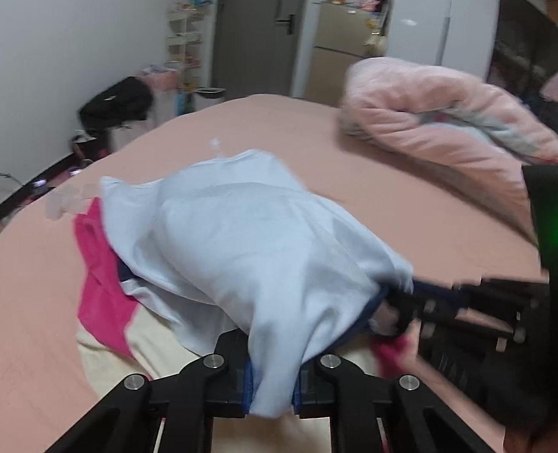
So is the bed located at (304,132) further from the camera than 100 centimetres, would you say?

no

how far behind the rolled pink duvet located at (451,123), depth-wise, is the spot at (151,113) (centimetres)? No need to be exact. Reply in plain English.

The gap is 102 centimetres.

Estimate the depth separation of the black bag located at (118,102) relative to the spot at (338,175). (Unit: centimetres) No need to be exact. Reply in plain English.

by 72 centimetres

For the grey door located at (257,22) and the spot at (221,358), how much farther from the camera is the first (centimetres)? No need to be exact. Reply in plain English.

Estimated 182 centimetres.

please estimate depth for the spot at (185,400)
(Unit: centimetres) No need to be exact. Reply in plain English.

The spot at (185,400) sits about 6 centimetres away.

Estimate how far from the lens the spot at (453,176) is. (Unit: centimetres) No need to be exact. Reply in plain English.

Around 62 centimetres.

